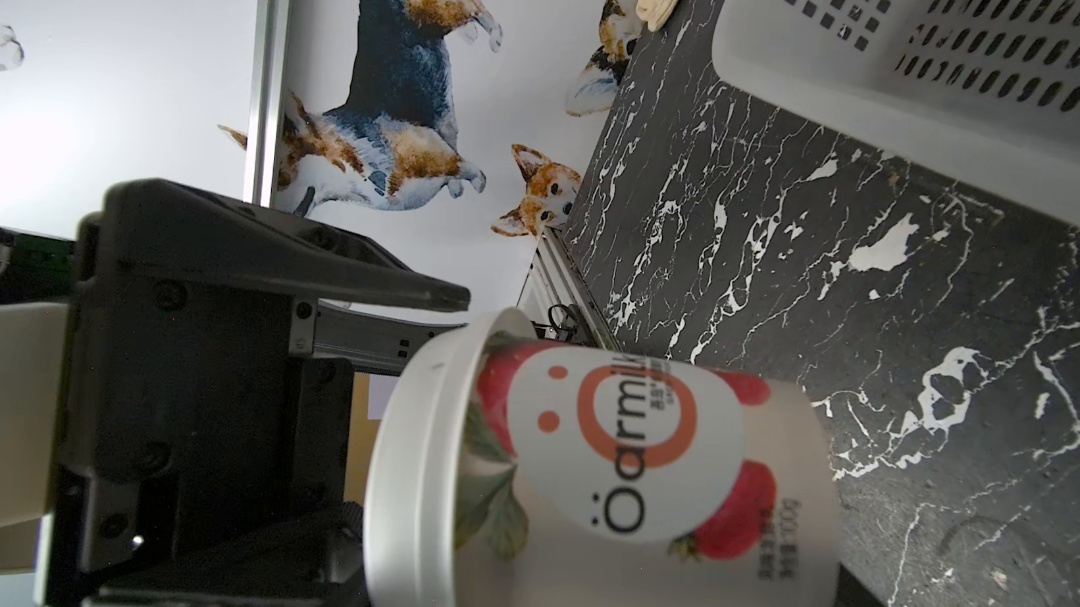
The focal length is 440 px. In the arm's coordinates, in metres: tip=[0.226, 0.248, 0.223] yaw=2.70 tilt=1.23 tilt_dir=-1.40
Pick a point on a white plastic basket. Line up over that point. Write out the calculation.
White plastic basket: pixel (1066, 88)
Going straight down, the gripper lands at: (1006, 542)
Gap right in the picture ≈ 0.078 m
Gap up in the picture ≈ 0.177 m
Picture right, in the arm's axes = (cos(yaw), sin(yaw)) = (cos(2.70), sin(2.70)) = (-0.904, 0.427)
Picture up, in the arm's axes = (-sin(yaw), cos(yaw)) = (-0.427, -0.904)
Move = gap right · picture right + gap up · picture up = 0.078 · (-0.904, 0.427) + 0.177 · (-0.427, -0.904) = (-0.146, -0.127) m
New position = tip + move = (0.226, 0.248) + (-0.146, -0.127) = (0.080, 0.121) m
Length of the move = √((-0.146)² + (-0.127)²) = 0.194 m
Already lined up (within 0.02 m)? 0.194 ≥ 0.02, so no
